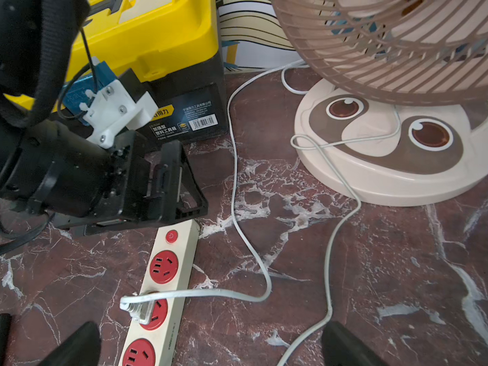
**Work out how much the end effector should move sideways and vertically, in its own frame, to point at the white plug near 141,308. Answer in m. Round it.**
The gripper should go 0.07 meters left and 0.11 meters down.

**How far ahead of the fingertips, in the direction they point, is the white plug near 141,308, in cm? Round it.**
That'd be 10 centimeters.

